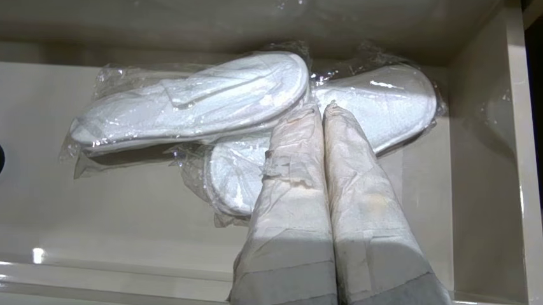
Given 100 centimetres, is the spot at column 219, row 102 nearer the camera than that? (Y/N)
Y

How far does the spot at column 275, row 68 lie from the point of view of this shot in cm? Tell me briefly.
It's roughly 44.8 centimetres from the lens.

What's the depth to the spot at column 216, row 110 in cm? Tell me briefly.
I'd say 44.3 centimetres.

